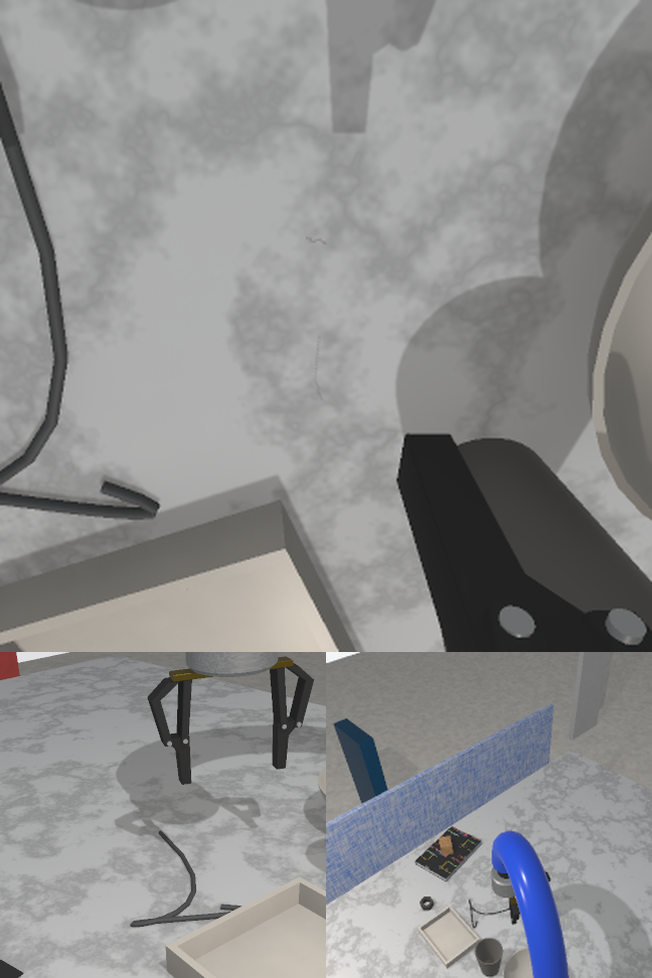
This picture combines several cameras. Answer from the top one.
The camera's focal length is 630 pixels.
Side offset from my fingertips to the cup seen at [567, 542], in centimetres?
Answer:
Right: 10.8 cm.
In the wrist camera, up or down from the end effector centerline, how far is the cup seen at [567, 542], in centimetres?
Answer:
Down: 6.1 cm.
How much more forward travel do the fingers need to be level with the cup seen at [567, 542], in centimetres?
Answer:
3.4 cm.
